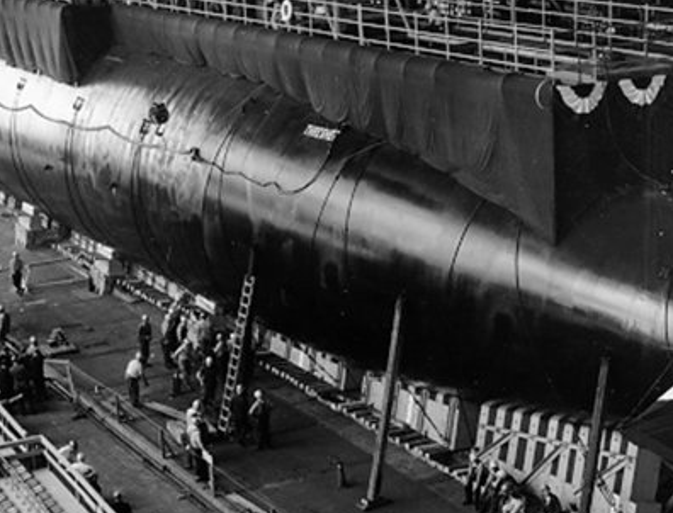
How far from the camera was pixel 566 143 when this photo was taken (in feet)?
81.6

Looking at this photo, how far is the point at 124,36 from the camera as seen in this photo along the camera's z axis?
39.1 m

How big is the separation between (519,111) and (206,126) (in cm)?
1058

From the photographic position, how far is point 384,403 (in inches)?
1068

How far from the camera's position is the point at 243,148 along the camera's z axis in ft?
106

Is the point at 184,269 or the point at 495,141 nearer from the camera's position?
the point at 495,141

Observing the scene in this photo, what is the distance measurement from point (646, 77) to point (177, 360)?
1311 centimetres

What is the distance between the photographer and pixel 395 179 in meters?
28.5

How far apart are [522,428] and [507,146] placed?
5.41 meters

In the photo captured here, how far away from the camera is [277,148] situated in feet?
103

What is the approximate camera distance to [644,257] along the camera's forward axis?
24004 millimetres

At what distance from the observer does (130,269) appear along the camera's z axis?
134ft

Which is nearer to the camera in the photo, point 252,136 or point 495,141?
point 495,141

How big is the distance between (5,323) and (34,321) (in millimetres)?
3004

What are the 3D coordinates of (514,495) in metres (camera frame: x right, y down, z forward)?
(3.14, 4.22, 26.31)

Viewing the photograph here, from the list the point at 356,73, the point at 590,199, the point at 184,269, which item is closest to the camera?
the point at 590,199

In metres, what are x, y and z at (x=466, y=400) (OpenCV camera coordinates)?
(2.49, 2.75, 28.54)

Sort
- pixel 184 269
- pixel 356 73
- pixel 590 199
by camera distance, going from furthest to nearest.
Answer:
pixel 184 269
pixel 356 73
pixel 590 199

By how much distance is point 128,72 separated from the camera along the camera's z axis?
37.9 meters

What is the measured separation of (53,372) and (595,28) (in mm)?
14884

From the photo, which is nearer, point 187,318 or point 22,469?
point 22,469

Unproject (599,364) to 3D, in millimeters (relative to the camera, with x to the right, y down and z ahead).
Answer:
(4356, 1793, 24614)

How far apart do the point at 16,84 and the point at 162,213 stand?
938cm
